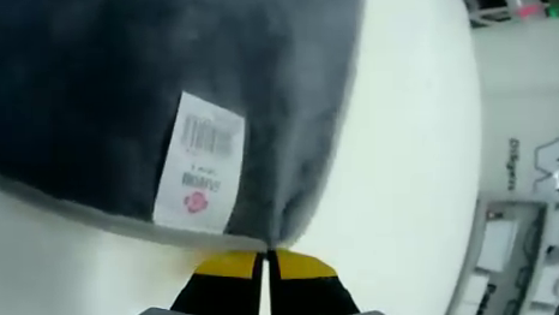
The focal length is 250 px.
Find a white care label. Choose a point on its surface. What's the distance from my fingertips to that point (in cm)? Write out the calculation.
Where the fingertips would meet: pixel (279, 238), depth ≈ 12.8 cm
White care label: pixel (202, 162), depth ≈ 10.2 cm
Ahead = object depth - fingertip depth = 10.2 - 12.8 = -2.6 cm
Right of the fingertips ≈ -3.4 cm
Down from the fingertips ≈ -4.4 cm
Total distance = sqrt(ahead^2 + right^2 + down^2) = sqrt((-2.6)^2 + (-3.4)^2 + (-4.4)^2) = 6.1 cm
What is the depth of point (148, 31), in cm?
9.1
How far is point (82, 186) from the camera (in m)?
0.08
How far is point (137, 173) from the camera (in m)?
0.09
